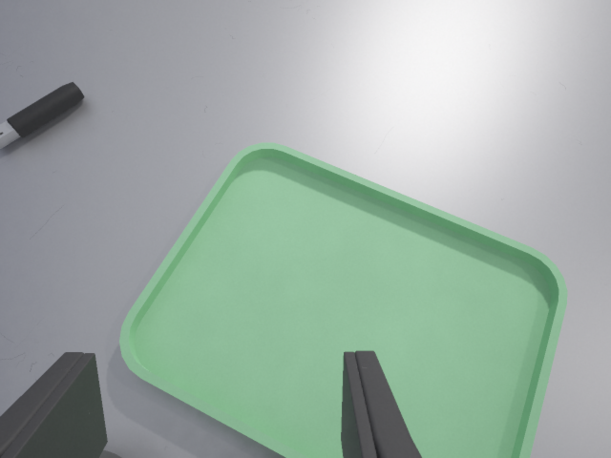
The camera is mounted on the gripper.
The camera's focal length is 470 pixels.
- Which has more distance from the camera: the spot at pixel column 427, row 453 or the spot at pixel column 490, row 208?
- the spot at pixel column 490, row 208
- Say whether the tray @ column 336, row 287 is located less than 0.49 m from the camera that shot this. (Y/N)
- Y
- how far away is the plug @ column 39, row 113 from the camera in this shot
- 0.25 m
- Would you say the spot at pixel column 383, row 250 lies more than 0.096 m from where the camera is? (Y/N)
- Y
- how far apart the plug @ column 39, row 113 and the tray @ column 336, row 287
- 0.18 m
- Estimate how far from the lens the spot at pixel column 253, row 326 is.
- 0.21 m
